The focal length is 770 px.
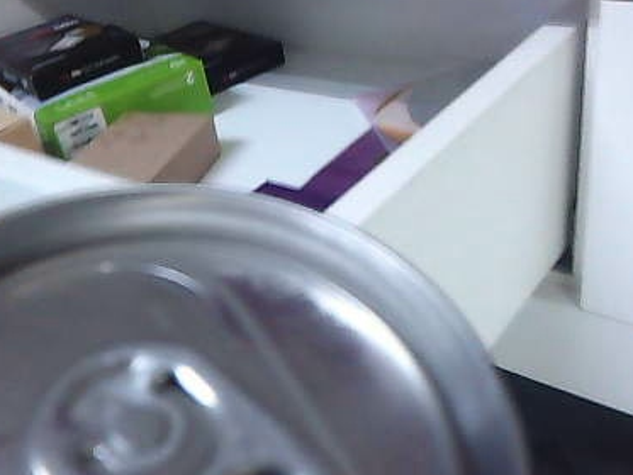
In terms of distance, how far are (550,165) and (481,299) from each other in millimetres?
89

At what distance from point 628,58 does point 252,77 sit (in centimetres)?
36.6

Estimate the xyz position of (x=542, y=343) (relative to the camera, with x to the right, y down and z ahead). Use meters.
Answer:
(0.145, 0.069, 0.514)

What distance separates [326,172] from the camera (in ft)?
1.734

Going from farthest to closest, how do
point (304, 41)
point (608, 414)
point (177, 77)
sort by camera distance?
point (304, 41), point (177, 77), point (608, 414)

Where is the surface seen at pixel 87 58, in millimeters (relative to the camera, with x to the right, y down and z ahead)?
(-188, -147, 622)

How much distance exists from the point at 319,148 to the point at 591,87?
208 mm

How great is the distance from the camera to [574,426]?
1.760ft

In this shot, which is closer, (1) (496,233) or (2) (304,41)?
(1) (496,233)

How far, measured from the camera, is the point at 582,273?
18.38 inches

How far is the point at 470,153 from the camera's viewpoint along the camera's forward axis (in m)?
0.348

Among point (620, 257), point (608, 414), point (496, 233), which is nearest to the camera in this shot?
point (496, 233)

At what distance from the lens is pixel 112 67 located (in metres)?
0.637

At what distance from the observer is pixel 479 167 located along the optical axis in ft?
1.177

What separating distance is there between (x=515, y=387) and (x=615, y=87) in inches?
9.32

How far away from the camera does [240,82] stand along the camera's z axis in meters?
0.679

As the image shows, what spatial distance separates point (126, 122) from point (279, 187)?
138 millimetres

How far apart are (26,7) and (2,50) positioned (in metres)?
0.080

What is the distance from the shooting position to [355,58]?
0.657 metres

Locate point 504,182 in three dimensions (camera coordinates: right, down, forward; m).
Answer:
(0.092, -0.027, 0.388)

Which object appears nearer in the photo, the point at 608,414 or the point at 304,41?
the point at 608,414

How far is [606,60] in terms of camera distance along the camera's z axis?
39.3cm

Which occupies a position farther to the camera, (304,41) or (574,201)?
(304,41)
